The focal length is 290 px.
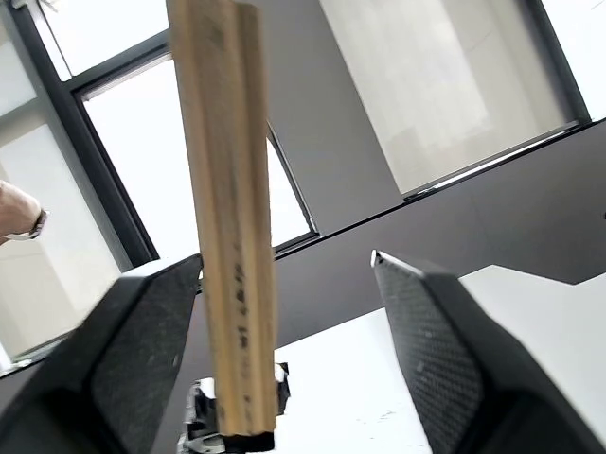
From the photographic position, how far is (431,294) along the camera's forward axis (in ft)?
0.225

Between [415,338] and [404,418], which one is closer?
[415,338]

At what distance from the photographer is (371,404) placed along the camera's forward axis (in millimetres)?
536

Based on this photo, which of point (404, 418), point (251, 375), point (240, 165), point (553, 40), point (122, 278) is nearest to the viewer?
point (122, 278)

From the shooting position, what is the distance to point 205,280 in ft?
0.338

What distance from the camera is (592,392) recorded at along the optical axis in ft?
1.244

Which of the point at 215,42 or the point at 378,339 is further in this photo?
the point at 378,339

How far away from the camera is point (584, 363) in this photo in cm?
42.7

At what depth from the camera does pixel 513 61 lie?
1.463 m

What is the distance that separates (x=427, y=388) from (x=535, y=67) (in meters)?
2.063

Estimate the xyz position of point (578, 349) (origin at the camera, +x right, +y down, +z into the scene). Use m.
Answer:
(0.454, 0.171, 0.456)

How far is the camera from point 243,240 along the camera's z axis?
99 millimetres

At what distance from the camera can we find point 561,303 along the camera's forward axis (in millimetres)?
579

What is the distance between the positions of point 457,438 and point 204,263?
0.278ft

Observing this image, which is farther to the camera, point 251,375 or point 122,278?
point 251,375

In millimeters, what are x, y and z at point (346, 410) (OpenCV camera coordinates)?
(97, 320, 550)

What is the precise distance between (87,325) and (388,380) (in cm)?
62.3

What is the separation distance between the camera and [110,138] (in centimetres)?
148.2

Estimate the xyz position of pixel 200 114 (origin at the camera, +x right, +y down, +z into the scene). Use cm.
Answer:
(-2.9, -3.9, 8.9)

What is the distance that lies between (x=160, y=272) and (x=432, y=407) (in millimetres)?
76

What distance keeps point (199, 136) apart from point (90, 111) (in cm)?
183.2

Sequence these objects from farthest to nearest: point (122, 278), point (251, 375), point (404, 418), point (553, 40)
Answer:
1. point (553, 40)
2. point (404, 418)
3. point (251, 375)
4. point (122, 278)
